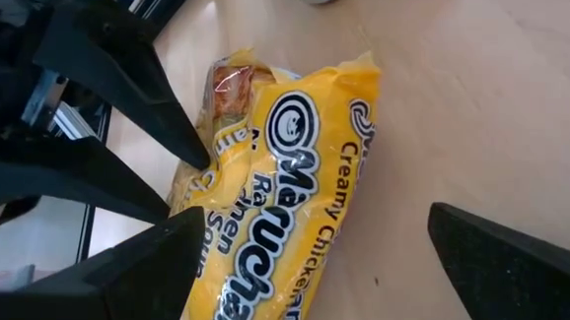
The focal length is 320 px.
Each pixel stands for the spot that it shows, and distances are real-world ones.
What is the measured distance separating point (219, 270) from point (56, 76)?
120mm

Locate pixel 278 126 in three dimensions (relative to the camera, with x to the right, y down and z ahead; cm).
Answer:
(-0.2, -1.2, 12.0)

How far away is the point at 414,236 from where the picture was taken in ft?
0.347

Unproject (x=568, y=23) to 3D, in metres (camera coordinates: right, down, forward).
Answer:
(0.084, -0.041, 0.093)

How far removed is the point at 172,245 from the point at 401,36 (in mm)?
119

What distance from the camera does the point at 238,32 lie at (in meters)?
0.236

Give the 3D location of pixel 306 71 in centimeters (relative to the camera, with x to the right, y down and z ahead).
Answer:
(1.1, -4.7, 17.0)

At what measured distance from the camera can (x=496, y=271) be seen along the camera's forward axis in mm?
81

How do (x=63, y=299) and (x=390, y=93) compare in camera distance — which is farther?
(x=390, y=93)

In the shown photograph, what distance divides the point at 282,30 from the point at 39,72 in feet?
0.416

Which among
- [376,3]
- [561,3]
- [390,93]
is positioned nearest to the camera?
[561,3]

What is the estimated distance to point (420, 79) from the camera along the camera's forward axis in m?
0.122

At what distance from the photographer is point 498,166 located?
9.5 cm

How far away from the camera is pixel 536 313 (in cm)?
6.9

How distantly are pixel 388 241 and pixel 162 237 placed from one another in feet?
0.244

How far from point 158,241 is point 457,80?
10.8 centimetres

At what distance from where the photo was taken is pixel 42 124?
0.161 meters

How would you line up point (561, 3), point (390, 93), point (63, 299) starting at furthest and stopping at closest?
point (390, 93)
point (561, 3)
point (63, 299)

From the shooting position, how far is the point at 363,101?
0.375 ft

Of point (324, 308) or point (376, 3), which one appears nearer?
point (324, 308)

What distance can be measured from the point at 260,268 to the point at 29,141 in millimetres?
124

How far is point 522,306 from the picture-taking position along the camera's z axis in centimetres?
7.3
